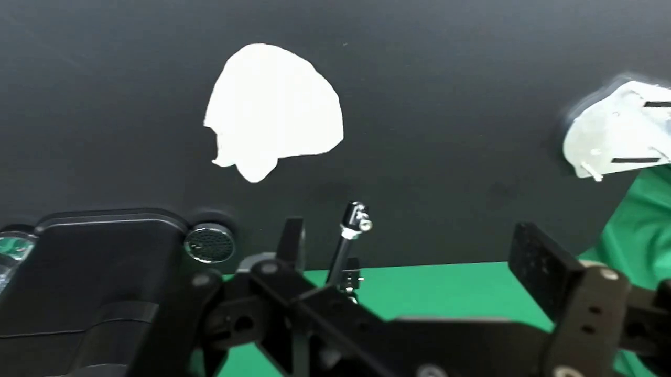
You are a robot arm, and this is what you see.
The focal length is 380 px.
The scene depth at the spot at pixel (x=624, y=91) is sixty-four centimetres.
Given the spot at pixel (x=406, y=263) and the spot at pixel (x=508, y=357), the farther one from the lens is the spot at pixel (x=406, y=263).
From where the picture was taken, the spot at pixel (x=629, y=64) is about sixty-two centimetres away.
Measured from the camera, the spot at pixel (x=347, y=149) is sixty-six centimetres away.
